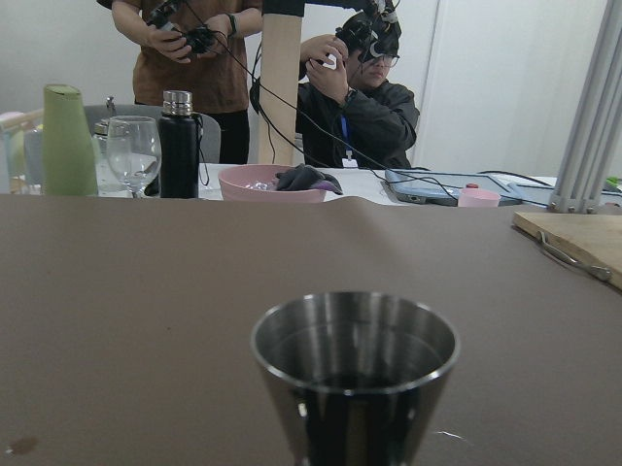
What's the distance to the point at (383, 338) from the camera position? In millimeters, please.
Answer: 117 millimeters.
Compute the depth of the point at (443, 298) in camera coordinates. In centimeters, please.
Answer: 41 centimeters.
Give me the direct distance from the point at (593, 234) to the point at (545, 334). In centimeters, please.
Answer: 26 centimeters.
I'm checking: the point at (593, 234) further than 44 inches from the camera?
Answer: No.
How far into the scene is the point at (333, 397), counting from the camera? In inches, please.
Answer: 4 inches.
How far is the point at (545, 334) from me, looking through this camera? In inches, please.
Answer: 14 inches.
